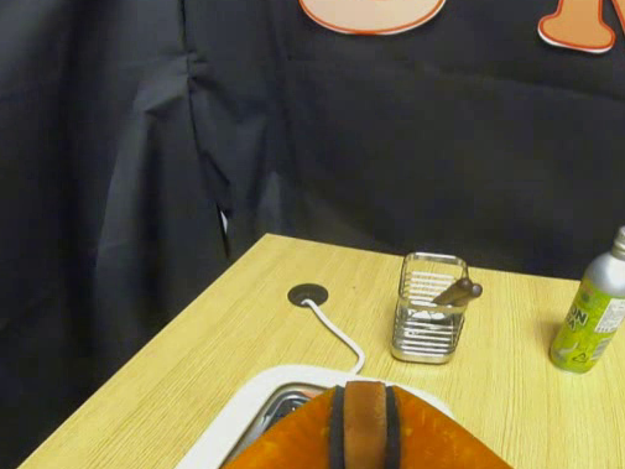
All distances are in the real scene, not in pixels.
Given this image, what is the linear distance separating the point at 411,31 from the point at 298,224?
51.9 cm

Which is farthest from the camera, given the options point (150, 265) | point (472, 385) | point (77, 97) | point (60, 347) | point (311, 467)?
point (150, 265)

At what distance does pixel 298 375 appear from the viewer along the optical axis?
8.18 inches

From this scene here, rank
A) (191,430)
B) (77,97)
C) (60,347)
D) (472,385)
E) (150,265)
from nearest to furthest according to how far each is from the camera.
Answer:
(191,430) → (472,385) → (77,97) → (60,347) → (150,265)

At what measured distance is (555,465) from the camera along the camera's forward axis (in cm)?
25.7

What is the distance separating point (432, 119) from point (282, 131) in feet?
1.045

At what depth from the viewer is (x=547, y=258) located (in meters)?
0.619

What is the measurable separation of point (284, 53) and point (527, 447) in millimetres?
789

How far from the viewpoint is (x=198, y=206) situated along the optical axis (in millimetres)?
835

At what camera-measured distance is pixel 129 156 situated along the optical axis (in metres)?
0.672

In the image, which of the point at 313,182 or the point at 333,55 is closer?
the point at 333,55

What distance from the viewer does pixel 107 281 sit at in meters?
0.691

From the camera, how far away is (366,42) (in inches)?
23.88

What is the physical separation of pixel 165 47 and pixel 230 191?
1.233 ft

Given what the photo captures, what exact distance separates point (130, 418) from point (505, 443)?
1.188 feet

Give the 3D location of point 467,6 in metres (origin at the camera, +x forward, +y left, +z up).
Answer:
(0.490, -0.222, 0.398)

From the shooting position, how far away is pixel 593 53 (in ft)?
1.408

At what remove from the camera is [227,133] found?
810 mm

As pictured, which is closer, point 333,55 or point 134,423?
point 134,423

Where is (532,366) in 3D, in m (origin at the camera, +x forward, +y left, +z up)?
(0.385, -0.242, -0.174)

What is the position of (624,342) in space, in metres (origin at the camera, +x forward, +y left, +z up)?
(0.394, -0.396, -0.166)

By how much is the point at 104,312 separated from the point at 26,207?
27.6 centimetres

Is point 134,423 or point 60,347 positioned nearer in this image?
point 134,423
